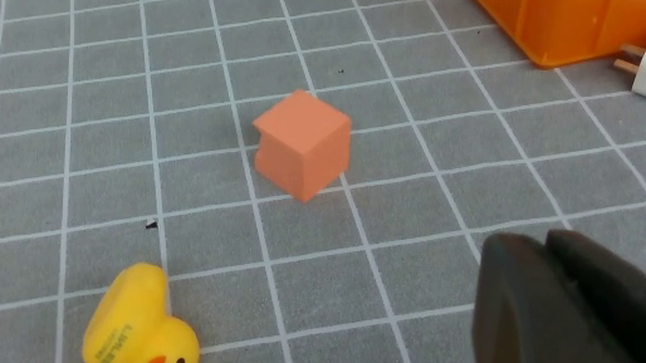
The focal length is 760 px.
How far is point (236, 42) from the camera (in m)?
0.506
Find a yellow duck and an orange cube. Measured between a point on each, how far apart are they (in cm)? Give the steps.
Yellow duck: at (131, 334), depth ~ 30.0 cm
Orange cube: at (303, 150), depth ~ 37.1 cm
Gap in the image plane ~ 10.0 cm
Depth gap = 37.1 - 30.0 = 7.1 cm
Distance = sqrt(gap in the image plane**2 + depth gap**2) = sqrt(10.0**2 + 7.1**2) = 12.3 cm
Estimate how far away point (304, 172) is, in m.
0.378
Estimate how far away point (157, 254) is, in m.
0.376
